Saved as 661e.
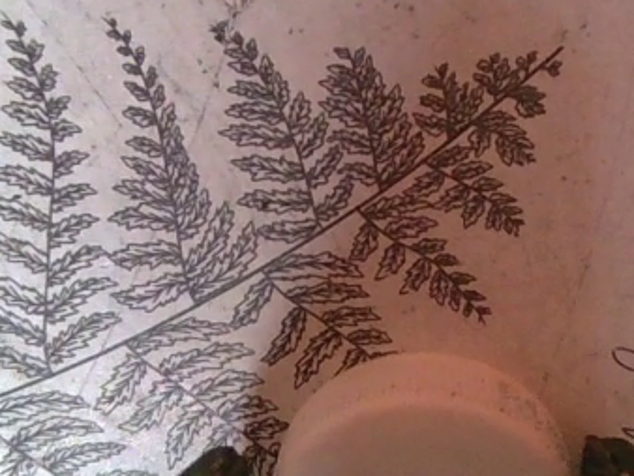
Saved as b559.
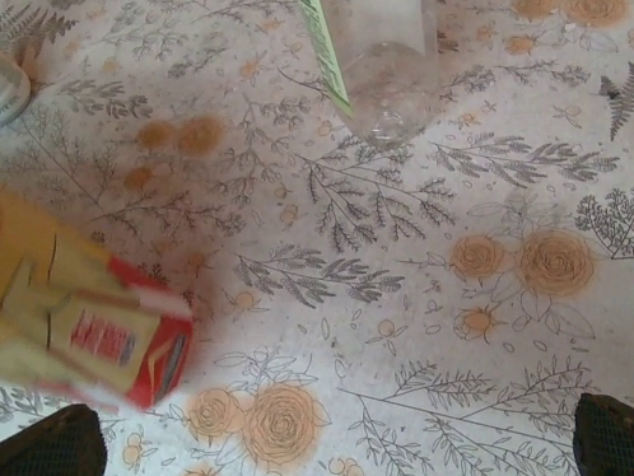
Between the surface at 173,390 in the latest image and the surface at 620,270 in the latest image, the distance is 9.7 in.
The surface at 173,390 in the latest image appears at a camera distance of 10.4 in.
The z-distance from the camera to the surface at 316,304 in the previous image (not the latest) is 3.7 in.
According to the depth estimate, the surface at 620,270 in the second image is 10.0 in from the camera.
